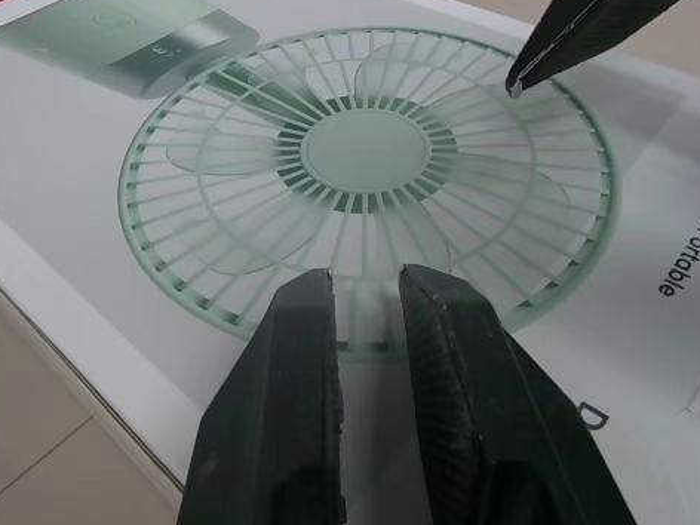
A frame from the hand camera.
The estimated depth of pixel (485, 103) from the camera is 0.14 meters.
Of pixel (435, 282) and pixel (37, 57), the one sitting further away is pixel (37, 57).
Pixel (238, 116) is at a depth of 0.14 meters.
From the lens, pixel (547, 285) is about 0.11 meters away.
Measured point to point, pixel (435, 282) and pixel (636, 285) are 0.04 meters apart.
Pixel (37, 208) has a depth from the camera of 0.12 meters.
